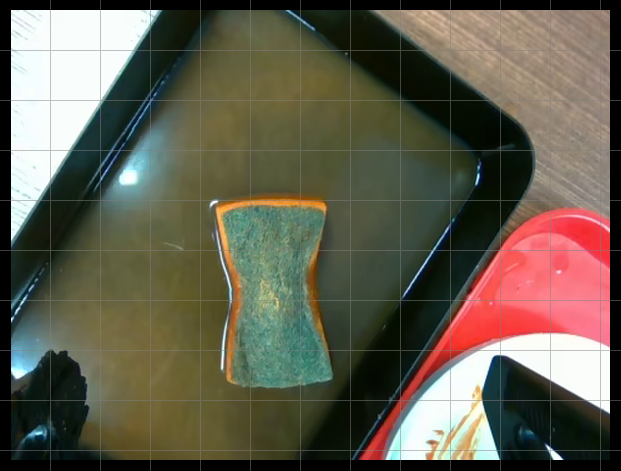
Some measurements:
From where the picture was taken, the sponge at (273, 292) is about 19 cm away.
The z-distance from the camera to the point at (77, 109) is 20 cm.
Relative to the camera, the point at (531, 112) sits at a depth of 25 cm.
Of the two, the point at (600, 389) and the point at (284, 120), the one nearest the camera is the point at (284, 120).
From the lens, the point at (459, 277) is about 21 cm away.
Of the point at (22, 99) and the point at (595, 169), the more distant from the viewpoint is the point at (595, 169).
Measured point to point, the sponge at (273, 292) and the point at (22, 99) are 16 cm apart.
